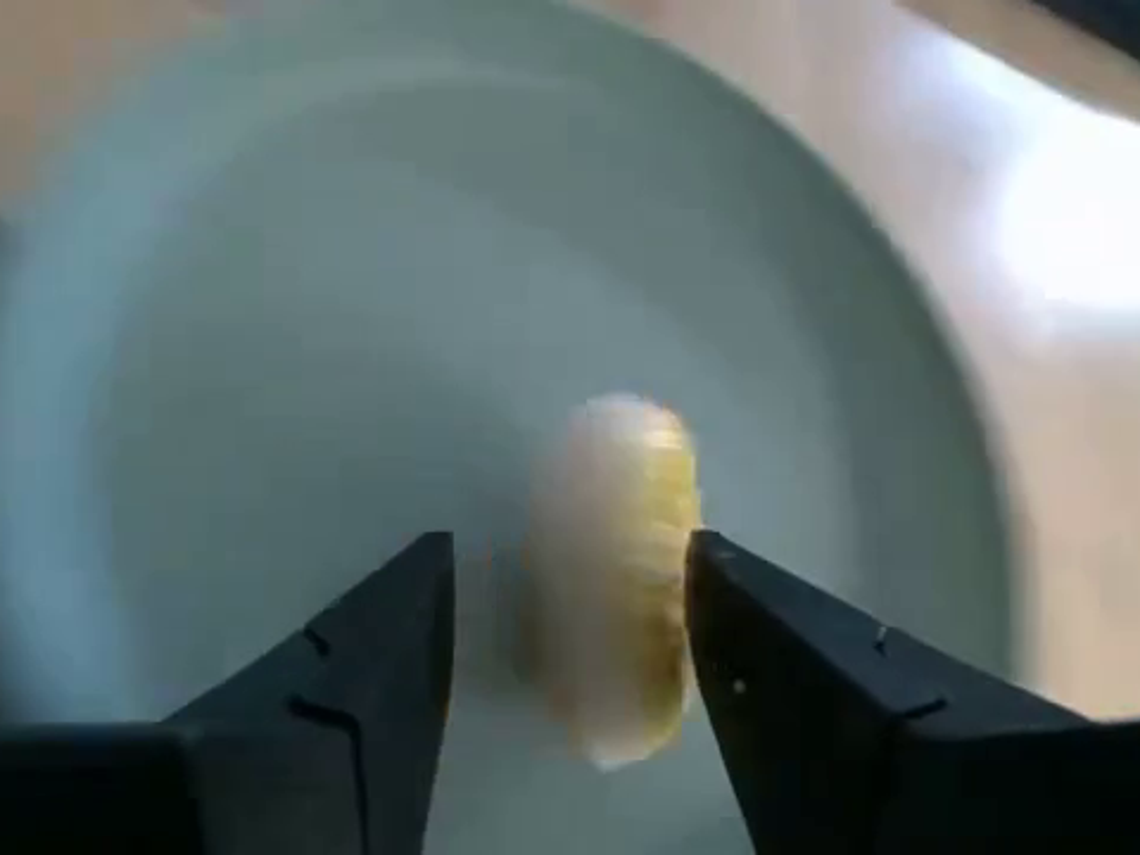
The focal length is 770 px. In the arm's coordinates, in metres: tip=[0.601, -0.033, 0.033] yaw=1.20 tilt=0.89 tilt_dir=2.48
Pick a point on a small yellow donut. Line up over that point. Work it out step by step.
Small yellow donut: pixel (616, 583)
Going straight down, the gripper lands at: (572, 561)
Error right in the image ~ 0.005 m
Error up in the image ~ -0.004 m
Image right, in the arm's axes = (cos(yaw), sin(yaw)) = (cos(1.20), sin(1.20)) = (0.362, 0.932)
Image up, in the arm's axes = (-sin(yaw), cos(yaw)) = (-0.932, 0.362)
Move = error right * image right + error up * image up = 0.005 * (0.362, 0.932) + (-0.004) * (-0.932, 0.362) = (0.006, 0.003) m
Goal = tip + move = (0.601, -0.033) + (0.006, 0.003) = (0.607, -0.030) m
Length of the move = sqrt(0.006**2 + 0.003**2) = 0.007 m
Lined up to begin with (within 0.02 m)? 0.007 < 0.02, so yes
